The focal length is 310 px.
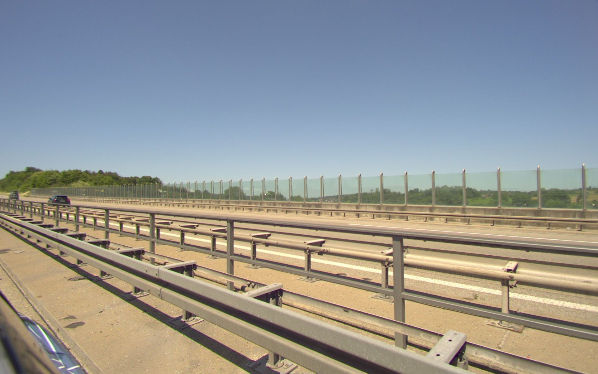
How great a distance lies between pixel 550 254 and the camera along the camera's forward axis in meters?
8.97

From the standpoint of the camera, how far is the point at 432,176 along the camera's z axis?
22.3 metres

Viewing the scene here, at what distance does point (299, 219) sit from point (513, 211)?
47.1ft

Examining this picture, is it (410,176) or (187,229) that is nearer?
(187,229)

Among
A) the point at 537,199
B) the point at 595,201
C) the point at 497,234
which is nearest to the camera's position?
the point at 497,234

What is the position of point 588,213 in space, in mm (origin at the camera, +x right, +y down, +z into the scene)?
(15839, 1414, 16753)

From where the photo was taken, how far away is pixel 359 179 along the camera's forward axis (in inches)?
1027

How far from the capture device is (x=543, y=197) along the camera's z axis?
18183 millimetres

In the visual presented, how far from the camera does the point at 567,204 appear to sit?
57.7 ft

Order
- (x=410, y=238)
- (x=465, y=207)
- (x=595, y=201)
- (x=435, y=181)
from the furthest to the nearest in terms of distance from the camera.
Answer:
(x=435, y=181)
(x=465, y=207)
(x=595, y=201)
(x=410, y=238)

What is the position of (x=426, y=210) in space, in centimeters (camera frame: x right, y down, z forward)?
(947, 173, 2234)

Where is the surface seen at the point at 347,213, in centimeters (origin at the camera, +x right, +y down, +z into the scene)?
(435, 217, 2528)

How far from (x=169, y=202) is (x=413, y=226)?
3907 cm

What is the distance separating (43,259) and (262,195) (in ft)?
90.1

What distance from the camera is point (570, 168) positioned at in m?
17.4

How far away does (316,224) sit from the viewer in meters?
19.5

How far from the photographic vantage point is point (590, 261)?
7889 mm

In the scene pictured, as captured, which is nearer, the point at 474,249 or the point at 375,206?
the point at 474,249

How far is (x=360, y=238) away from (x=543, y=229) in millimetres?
11921

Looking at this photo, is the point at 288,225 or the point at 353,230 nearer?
the point at 353,230

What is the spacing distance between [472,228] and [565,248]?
8.44 meters

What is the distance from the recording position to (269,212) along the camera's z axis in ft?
109

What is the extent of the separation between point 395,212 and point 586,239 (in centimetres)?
1077
